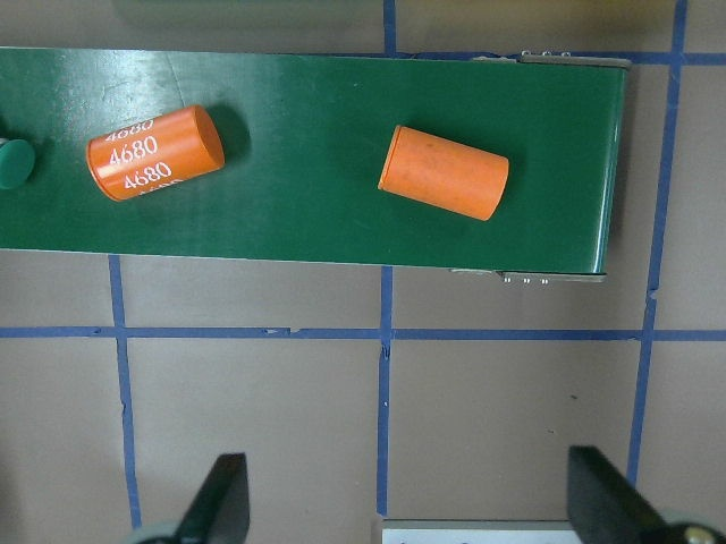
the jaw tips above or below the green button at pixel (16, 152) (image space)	below
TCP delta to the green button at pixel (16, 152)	left by 0.267m; up by 0.120m; forward by 0.236m
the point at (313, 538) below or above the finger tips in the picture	below
